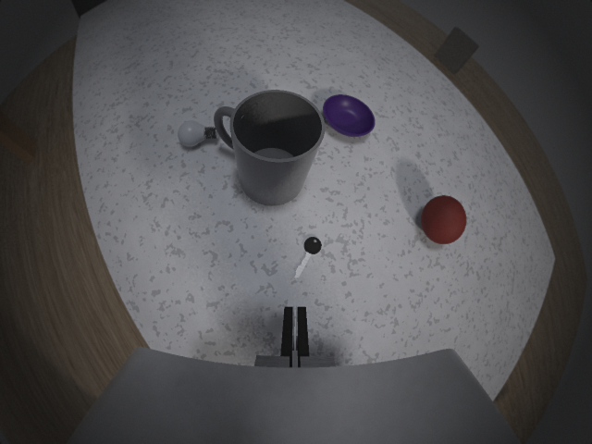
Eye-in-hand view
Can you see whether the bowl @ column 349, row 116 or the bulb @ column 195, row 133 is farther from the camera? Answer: The bowl is further away.
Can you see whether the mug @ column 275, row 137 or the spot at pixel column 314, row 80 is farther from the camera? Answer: The spot at pixel column 314, row 80 is further away.
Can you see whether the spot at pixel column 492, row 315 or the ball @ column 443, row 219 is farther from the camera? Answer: The spot at pixel column 492, row 315 is further away.
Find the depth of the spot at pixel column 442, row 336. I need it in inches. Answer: It's roughly 10.2 in from the lens.
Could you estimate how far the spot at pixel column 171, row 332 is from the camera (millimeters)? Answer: I'd estimate 217 mm.
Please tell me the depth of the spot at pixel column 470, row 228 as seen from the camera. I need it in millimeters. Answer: It's roughly 313 mm from the lens.
